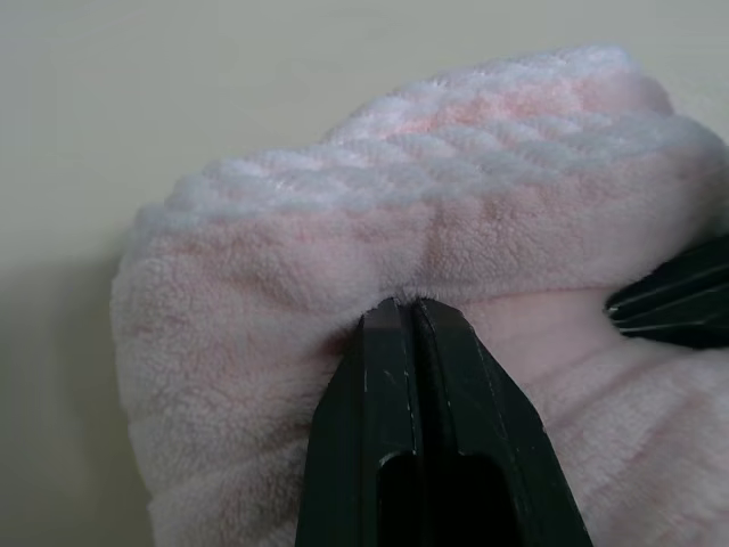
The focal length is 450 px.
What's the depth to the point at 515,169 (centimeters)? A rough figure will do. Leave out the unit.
10

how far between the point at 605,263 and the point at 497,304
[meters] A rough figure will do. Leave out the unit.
0.03

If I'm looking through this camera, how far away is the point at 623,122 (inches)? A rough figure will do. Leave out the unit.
5

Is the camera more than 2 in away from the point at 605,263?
yes

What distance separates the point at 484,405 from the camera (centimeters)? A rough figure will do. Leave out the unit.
6

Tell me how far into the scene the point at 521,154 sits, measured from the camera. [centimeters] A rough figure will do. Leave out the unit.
10

